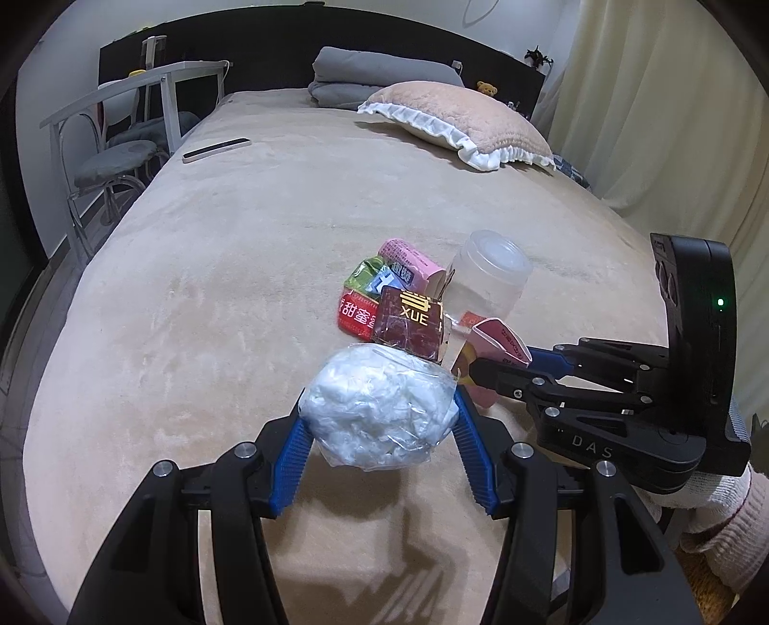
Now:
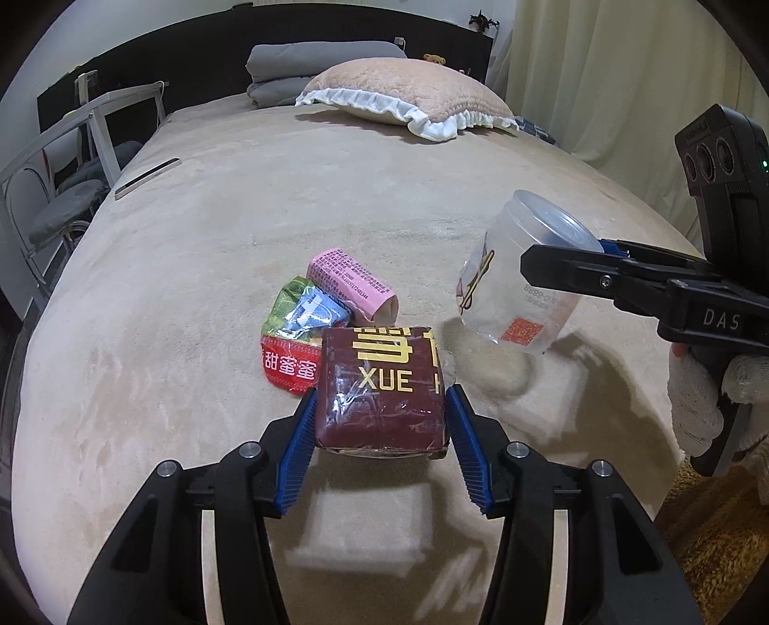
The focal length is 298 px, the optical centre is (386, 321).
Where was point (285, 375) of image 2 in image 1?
[357, 323]
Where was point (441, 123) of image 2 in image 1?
[487, 155]
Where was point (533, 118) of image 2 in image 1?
[572, 159]
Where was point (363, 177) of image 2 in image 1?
[418, 191]
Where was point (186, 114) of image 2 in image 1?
[247, 97]
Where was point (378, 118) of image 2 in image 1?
[431, 140]
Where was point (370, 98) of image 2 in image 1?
[428, 120]
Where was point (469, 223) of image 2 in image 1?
hidden
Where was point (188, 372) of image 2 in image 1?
[272, 310]
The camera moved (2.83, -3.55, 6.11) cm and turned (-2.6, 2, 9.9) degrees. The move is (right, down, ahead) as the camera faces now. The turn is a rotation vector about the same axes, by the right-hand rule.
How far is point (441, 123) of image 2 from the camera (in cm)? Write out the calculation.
In image 1: (487, 155)
Lens distortion: too large to triangulate
Estimated depth ≈ 49.5 cm
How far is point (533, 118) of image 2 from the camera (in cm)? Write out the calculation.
In image 1: (572, 159)
Lens distortion: too large to triangulate
Estimated depth ≈ 140.7 cm
